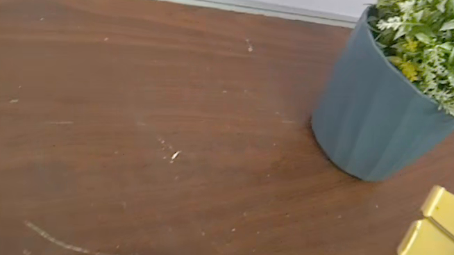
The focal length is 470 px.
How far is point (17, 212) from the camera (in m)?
0.30
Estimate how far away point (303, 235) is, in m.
0.40
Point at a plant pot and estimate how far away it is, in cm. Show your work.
Position in the image: (375, 124)
Opposite edges: (336, 64), (411, 163)
Size in pixels = sqrt((411 - 336)^2 + (163 - 64)^2) = 124 px
Actual size: about 11.4 cm
Distance from the camera = focal length * actual size / size in pixels = 470 * 11.4 / 124 = 43.2 cm
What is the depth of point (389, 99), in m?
0.40
